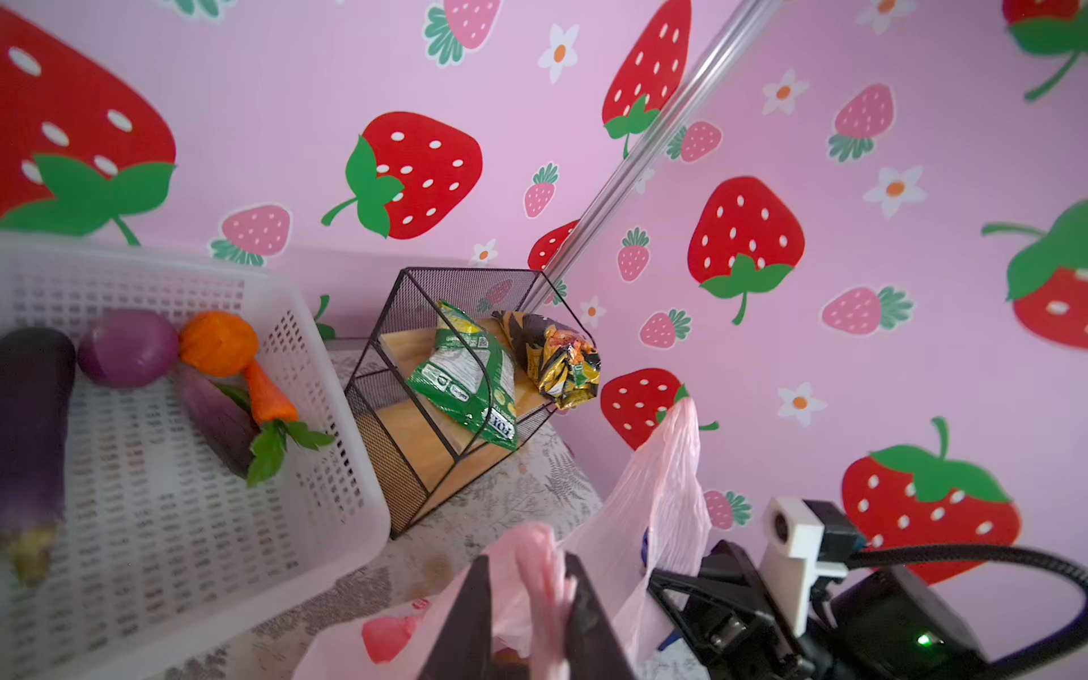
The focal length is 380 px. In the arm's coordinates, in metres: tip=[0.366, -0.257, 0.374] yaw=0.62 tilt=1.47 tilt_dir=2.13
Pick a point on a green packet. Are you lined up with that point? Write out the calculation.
Green packet: at (447, 378)
Going straight down, the gripper lands at: (524, 577)
Error right in the picture ≈ 0.011 m, after correcting for the viewing angle (in raw pixels, the point is left of the landing spot)
Error up in the picture ≈ 0.254 m
Picture right, in the arm's axes = (cos(yaw), sin(yaw)) = (cos(0.62), sin(0.62)) = (0.814, 0.581)
Picture up, in the arm's axes = (-sin(yaw), cos(yaw)) = (-0.581, 0.814)
Move = error right * picture right + error up * picture up = 0.011 * (0.814, 0.581) + 0.254 * (-0.581, 0.814) = (-0.139, 0.213) m
Goal = tip + move = (0.366, -0.257) + (-0.139, 0.213) = (0.227, -0.044) m
Length of the move = sqrt((-0.139)^2 + 0.213^2) = 0.254 m
Lined up (within 0.02 m)? 0.254 >= 0.02, so no
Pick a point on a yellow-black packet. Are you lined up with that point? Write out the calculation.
Yellow-black packet: at (557, 357)
Going straight down, the gripper lands at: (524, 577)
Error right in the picture ≈ 0.121 m
Error up in the picture ≈ 0.326 m
Picture right, in the arm's axes = (cos(yaw), sin(yaw)) = (cos(0.62), sin(0.62)) = (0.814, 0.581)
Picture up, in the arm's axes = (-sin(yaw), cos(yaw)) = (-0.581, 0.814)
Move = error right * picture right + error up * picture up = 0.121 * (0.814, 0.581) + 0.326 * (-0.581, 0.814) = (-0.091, 0.336) m
Goal = tip + move = (0.366, -0.257) + (-0.091, 0.336) = (0.275, 0.079) m
Length of the move = sqrt((-0.091)^2 + 0.336^2) = 0.348 m
Lined up (within 0.02 m)? 0.348 >= 0.02, so no
